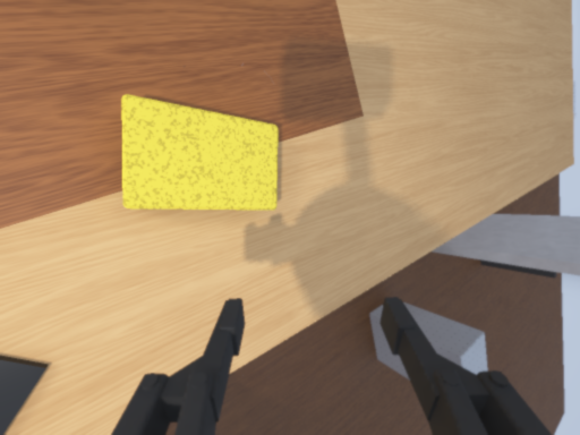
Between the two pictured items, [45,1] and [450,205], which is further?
[450,205]

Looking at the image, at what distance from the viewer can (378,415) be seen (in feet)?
5.305

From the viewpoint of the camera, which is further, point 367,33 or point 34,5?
point 367,33

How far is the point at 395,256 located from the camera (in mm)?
342

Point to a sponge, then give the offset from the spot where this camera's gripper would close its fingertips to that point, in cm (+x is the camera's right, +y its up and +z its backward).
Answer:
(196, 159), offset (-7.7, 8.4, -6.4)

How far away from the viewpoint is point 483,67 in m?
0.440

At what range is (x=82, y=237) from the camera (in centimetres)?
17.1

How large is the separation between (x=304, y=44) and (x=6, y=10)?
21.3cm

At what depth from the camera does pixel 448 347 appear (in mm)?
1156

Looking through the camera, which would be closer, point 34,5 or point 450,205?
point 34,5

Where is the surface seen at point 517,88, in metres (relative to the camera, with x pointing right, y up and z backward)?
(0.460, 0.261, -0.516)

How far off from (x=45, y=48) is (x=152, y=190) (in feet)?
0.349

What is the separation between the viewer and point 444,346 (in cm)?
116.6

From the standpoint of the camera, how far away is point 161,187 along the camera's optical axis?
0.170 m

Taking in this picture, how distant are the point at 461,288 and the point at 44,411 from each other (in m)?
2.517

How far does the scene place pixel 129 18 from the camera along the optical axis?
7.02 inches

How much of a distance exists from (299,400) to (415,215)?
4.331ft

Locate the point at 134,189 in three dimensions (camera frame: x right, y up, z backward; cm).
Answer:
(-9.9, 1.8, -16.2)
